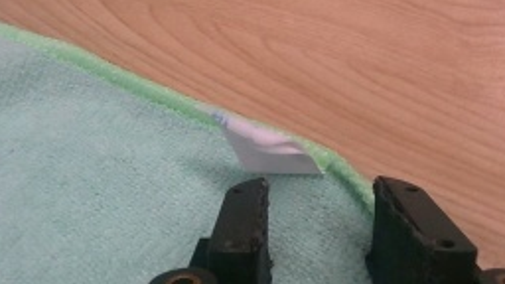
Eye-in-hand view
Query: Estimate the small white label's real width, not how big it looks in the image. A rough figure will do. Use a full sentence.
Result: The small white label is roughly 11 mm across.
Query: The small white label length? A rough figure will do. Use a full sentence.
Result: Along its longest axis, the small white label measures 28 mm.
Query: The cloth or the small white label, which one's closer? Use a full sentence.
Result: Of the small white label and the cloth, the lower depth value goes to the small white label.
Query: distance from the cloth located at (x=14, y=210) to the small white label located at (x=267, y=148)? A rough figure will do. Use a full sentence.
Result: The 3D distance between the cloth and the small white label comes to 82 mm.
